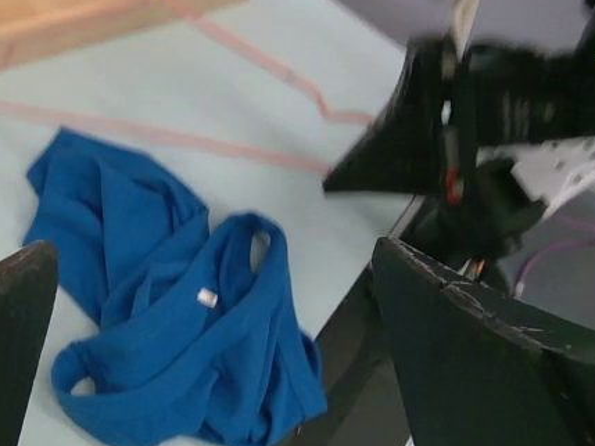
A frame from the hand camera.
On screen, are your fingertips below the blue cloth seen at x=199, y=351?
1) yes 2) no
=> 2) no
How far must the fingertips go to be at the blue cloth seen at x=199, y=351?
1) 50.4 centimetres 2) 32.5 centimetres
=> 2) 32.5 centimetres
